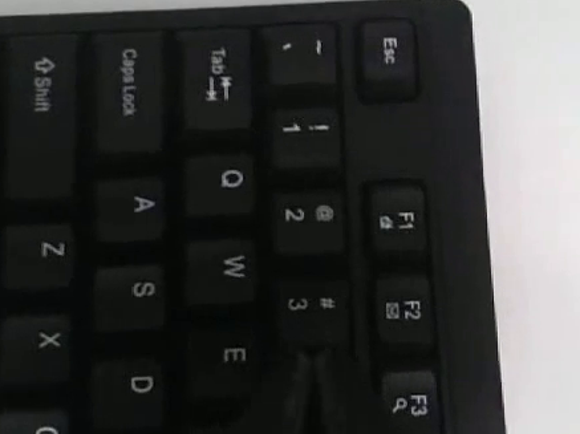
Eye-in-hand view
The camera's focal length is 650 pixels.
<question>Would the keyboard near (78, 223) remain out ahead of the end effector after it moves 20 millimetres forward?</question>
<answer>Yes.</answer>
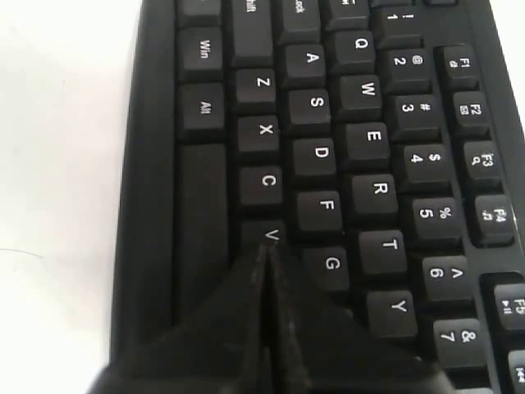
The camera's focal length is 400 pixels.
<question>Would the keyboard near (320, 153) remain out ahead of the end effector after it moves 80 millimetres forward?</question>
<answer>No.</answer>
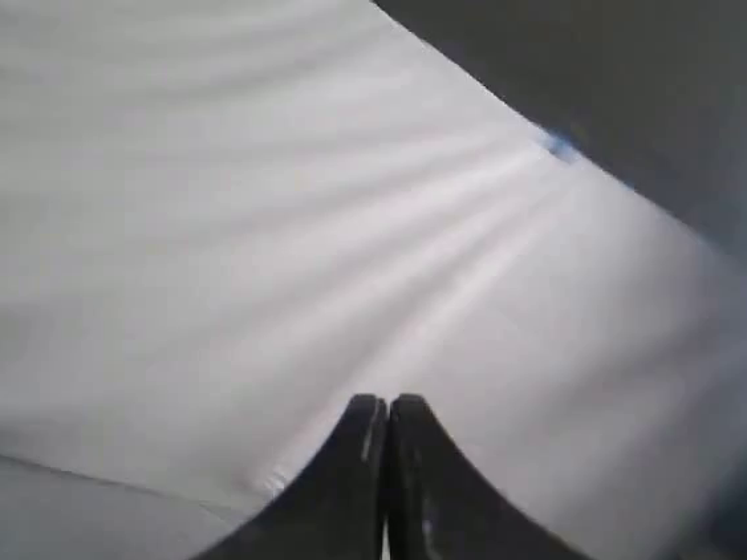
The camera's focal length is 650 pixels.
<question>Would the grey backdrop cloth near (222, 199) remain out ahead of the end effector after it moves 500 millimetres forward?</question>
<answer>No.</answer>
